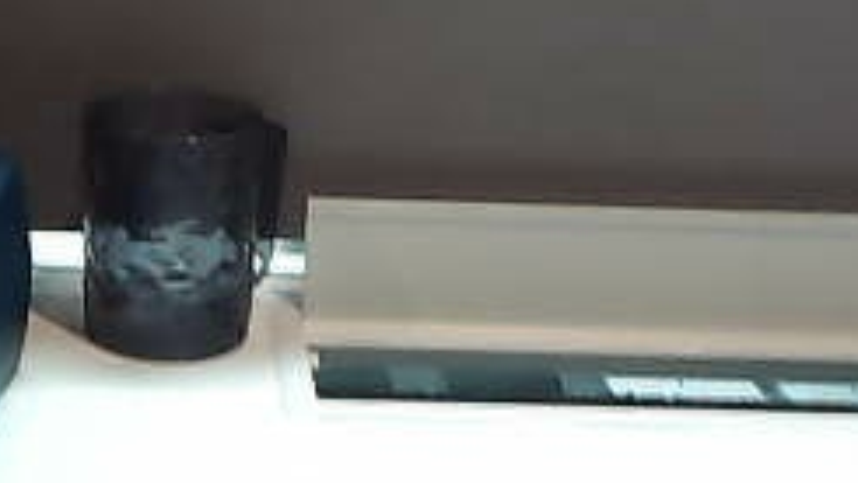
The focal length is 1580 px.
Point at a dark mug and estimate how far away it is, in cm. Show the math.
Position in the image: (180, 166)
Edge pixels: (185, 92), (185, 358)
Size in pixels = 358 - 92 = 266 px
Actual size: about 11.5 cm
Distance = focal length * actual size / size in pixels = 1580 * 11.5 / 266 = 68.3 cm
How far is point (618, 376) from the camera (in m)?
0.678
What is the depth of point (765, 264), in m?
0.720
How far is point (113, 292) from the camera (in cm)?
67.0
